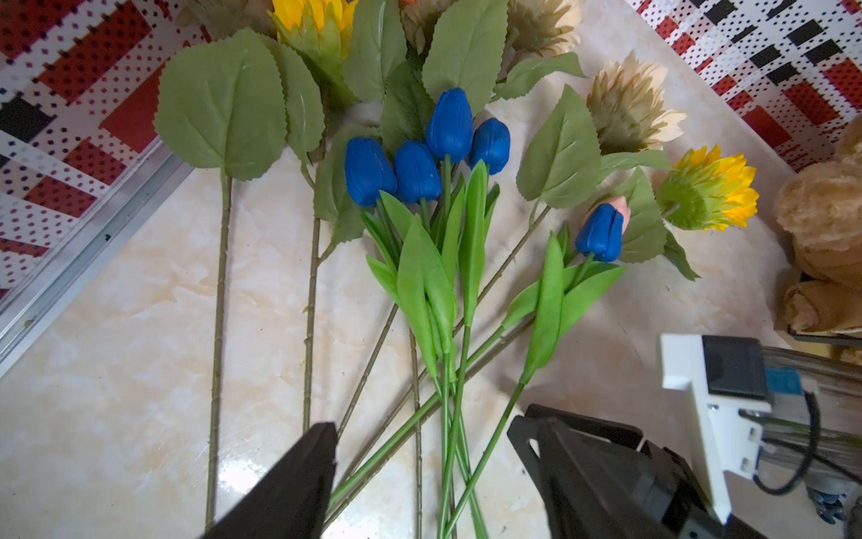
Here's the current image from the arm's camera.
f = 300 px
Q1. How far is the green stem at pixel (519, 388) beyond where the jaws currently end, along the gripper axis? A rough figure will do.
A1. 11 centimetres

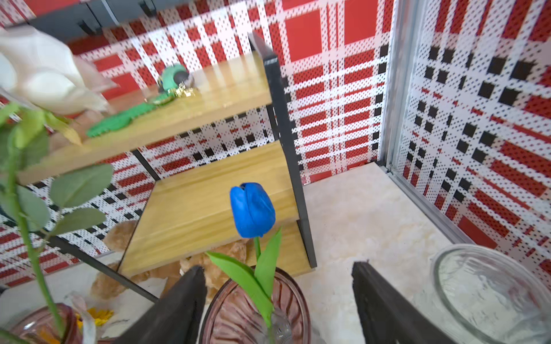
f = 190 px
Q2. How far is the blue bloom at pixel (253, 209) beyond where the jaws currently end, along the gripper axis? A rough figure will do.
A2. 5 centimetres

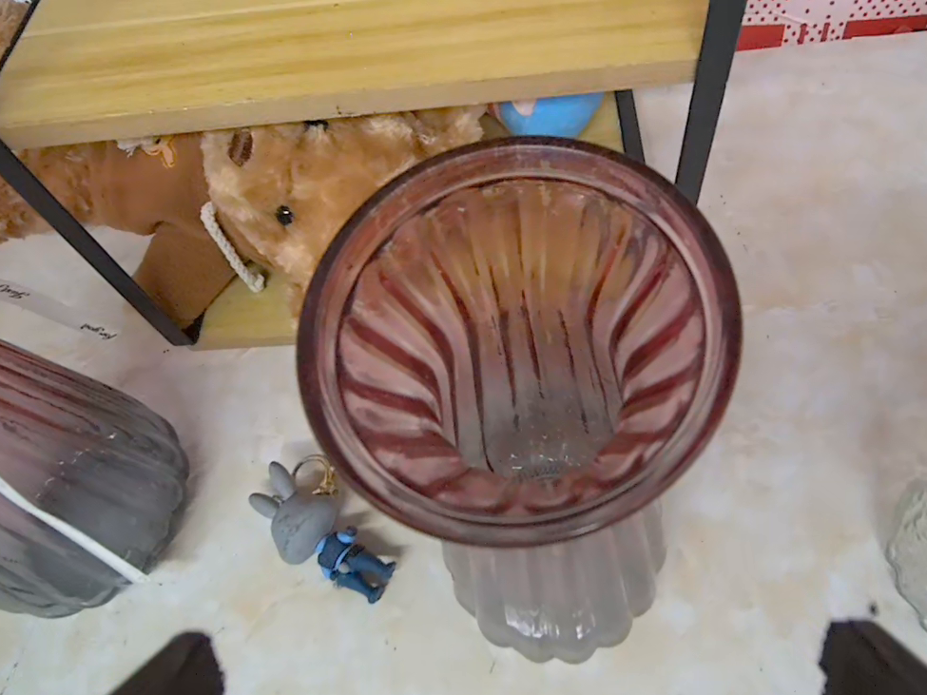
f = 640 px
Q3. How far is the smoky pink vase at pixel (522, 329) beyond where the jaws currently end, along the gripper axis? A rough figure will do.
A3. 11 centimetres

